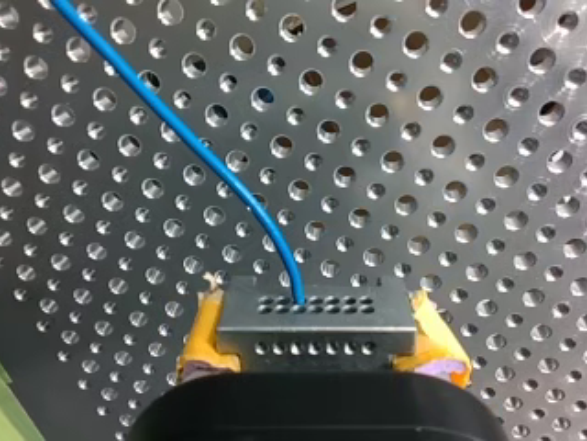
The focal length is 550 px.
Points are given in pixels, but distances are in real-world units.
How far is the point at x=265, y=131 located from the point at x=567, y=57?
About 11.3 centimetres.
Looking at this photo, what's the depth of the point at x=265, y=131?
About 22.1 centimetres.
Report the depth value at the point at x=536, y=333.
About 25.3 centimetres.
For this image, determine the depth of the point at x=109, y=103.
About 22.6 centimetres.
Can you tell how far the point at x=112, y=342 is from the camera?
About 28.2 centimetres.
